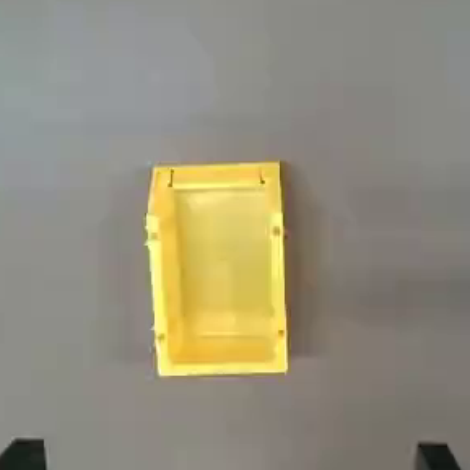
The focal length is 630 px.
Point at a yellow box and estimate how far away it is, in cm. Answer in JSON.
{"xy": [215, 269], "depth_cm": 60.7}
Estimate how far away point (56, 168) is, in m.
0.591
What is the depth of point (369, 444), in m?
0.641
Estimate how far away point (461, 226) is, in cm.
59.9
